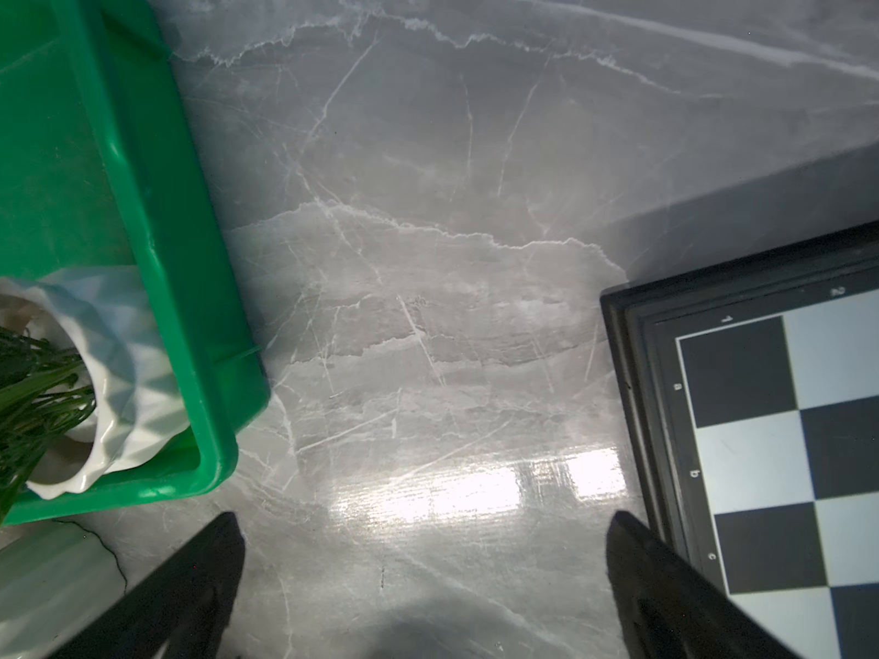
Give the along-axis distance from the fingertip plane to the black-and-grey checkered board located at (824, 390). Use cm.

Roughly 5.1cm.

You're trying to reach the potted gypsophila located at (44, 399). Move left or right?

Left.

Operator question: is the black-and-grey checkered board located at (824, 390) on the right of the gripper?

Yes.

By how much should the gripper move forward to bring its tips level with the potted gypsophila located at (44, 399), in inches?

Roughly 2.2in.

